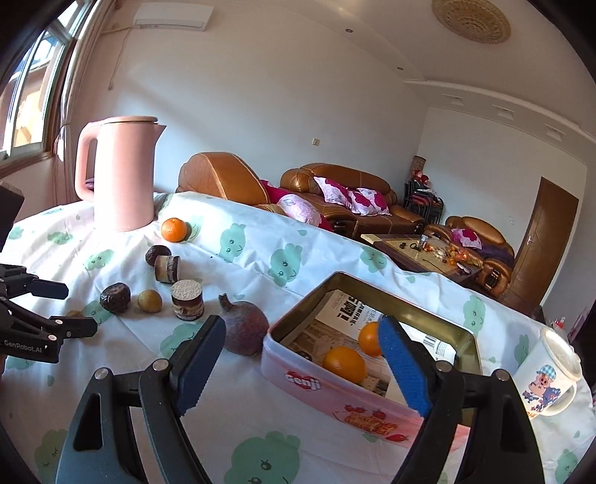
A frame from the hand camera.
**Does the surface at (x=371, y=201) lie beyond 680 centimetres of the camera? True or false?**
false

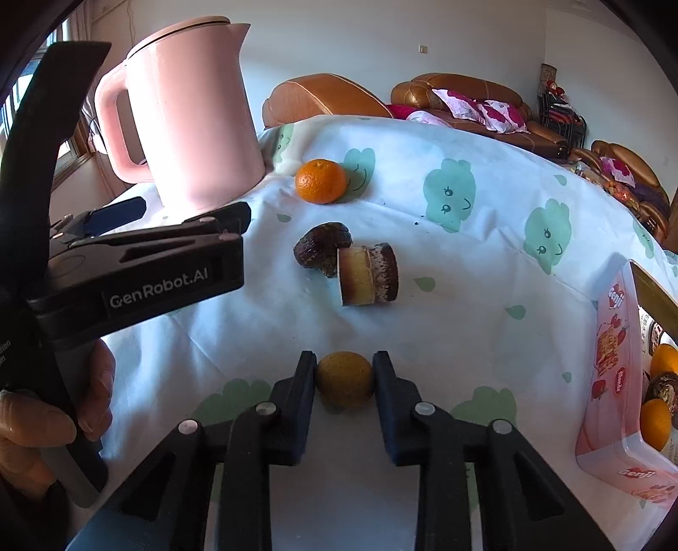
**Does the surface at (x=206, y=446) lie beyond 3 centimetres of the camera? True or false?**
true

